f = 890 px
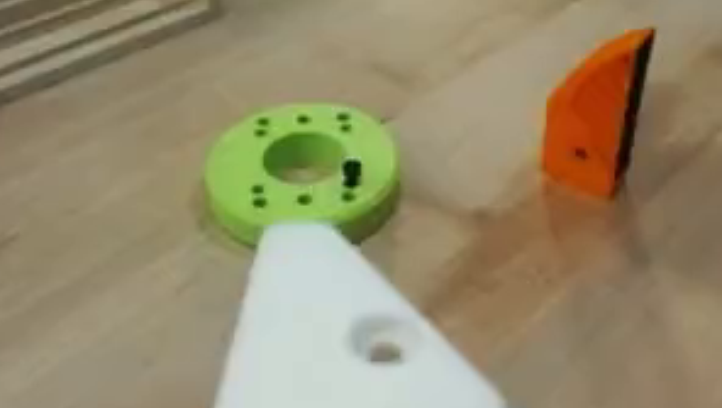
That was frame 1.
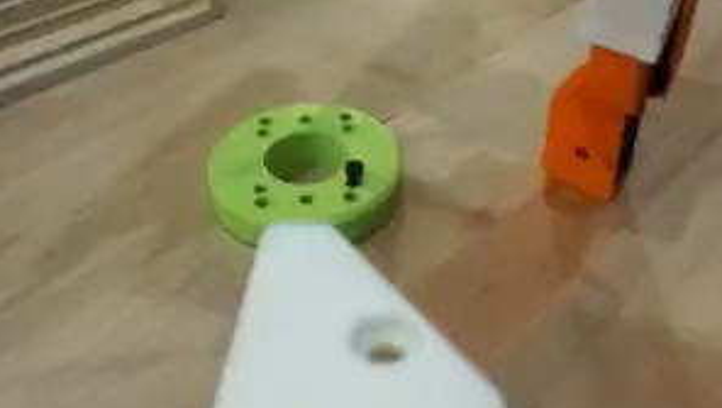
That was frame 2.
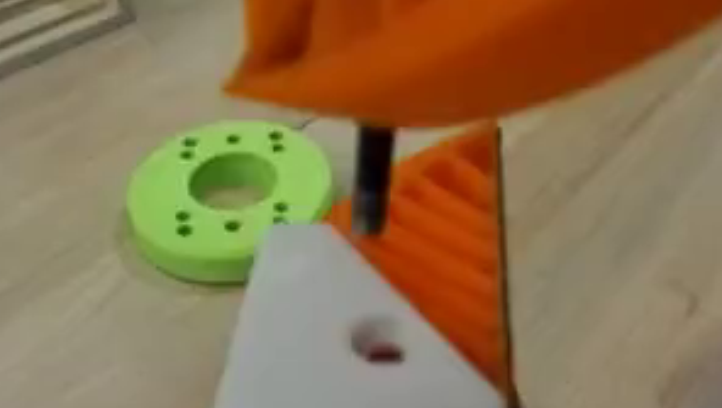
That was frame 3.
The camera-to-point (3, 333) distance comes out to 36.9 centimetres.
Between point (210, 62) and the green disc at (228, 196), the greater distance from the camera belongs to point (210, 62).
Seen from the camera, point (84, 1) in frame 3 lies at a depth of 52.3 centimetres.
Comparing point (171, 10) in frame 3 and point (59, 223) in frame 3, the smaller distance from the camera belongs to point (59, 223) in frame 3.
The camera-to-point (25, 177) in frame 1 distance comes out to 44.4 centimetres.
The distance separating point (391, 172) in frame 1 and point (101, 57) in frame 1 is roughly 19.9 centimetres.
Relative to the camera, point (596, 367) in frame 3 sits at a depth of 34.6 centimetres.
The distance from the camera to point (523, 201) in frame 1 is 41.8 centimetres.
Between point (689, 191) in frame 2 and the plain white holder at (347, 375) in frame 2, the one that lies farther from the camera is point (689, 191) in frame 2.
